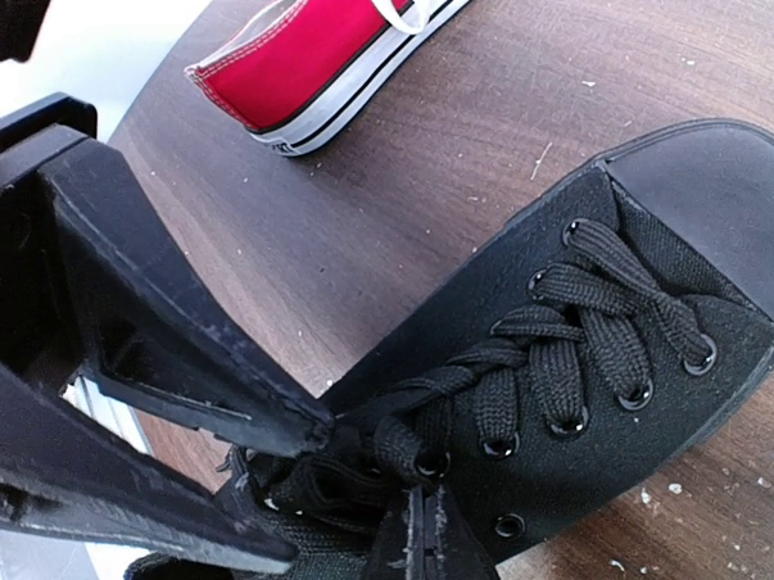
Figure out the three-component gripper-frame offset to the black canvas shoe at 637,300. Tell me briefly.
About 1.9 inches right, 1.7 inches up and 0.7 inches forward.

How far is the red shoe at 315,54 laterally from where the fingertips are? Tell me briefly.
It's 2.0 inches left.

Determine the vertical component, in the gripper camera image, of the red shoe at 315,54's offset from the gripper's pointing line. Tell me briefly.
Go 4.2 inches up.

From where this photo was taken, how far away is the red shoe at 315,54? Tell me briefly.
I'd estimate 7.3 inches.

